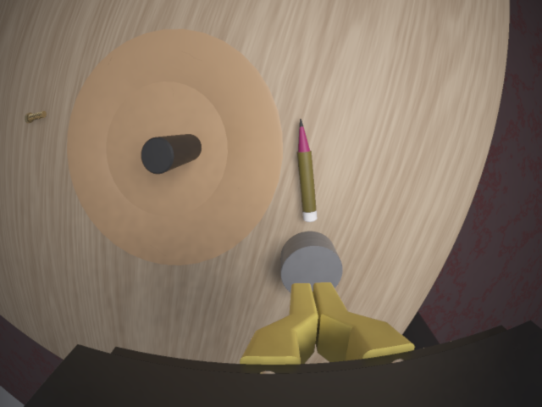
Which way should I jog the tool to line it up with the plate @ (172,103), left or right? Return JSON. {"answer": "left"}
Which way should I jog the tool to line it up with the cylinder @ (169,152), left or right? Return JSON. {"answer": "left"}
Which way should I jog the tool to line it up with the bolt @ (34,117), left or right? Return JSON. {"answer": "left"}
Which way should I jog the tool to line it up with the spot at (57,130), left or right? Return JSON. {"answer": "left"}
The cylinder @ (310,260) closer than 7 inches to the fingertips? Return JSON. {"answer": true}
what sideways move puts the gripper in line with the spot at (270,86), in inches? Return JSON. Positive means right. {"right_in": -0.8}
